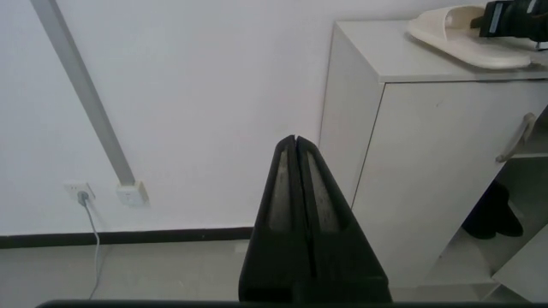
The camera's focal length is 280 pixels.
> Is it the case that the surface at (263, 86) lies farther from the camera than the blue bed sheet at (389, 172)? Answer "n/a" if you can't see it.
n/a
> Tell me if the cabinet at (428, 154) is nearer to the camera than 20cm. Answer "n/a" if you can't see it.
no
